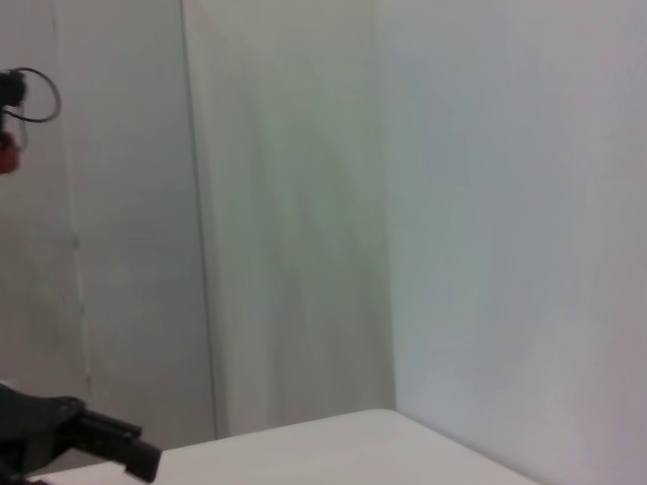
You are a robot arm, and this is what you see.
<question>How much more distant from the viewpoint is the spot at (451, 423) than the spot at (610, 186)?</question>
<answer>The additional distance from the camera to the spot at (451, 423), beyond the spot at (610, 186), is 0.22 m.</answer>
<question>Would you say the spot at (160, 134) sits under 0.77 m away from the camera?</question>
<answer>no</answer>
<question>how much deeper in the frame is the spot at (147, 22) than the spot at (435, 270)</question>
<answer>Relative to the camera, the spot at (147, 22) is deeper than the spot at (435, 270) by 0.77 m.</answer>
